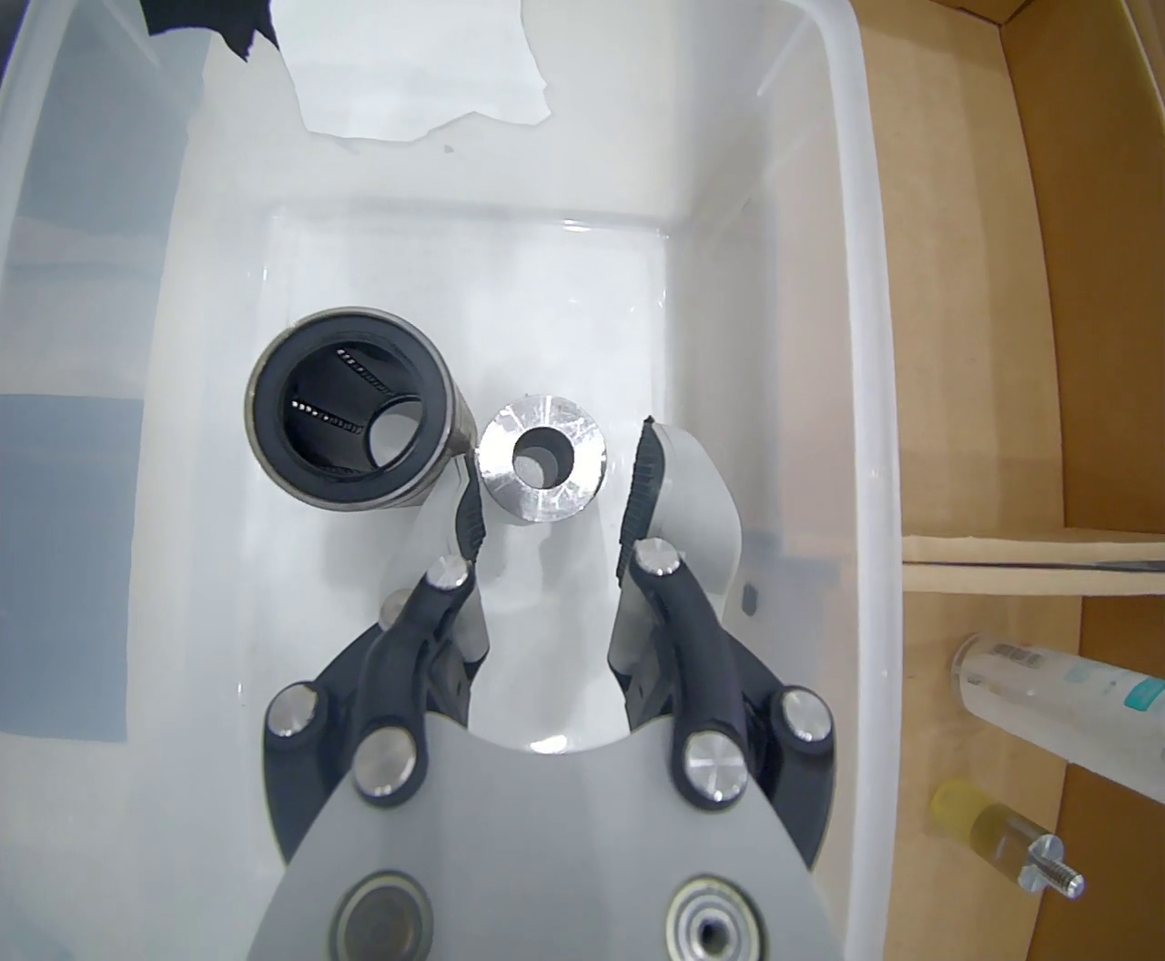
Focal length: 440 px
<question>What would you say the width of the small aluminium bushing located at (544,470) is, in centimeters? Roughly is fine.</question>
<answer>4 cm</answer>
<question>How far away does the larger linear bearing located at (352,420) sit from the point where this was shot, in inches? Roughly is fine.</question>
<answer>The camera is 6 in from the larger linear bearing located at (352,420).</answer>
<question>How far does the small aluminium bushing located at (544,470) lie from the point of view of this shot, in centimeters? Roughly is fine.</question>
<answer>Close to 14 cm.</answer>
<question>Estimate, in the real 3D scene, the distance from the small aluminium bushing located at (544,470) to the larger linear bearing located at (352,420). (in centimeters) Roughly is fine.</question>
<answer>They're about 6 cm apart.</answer>
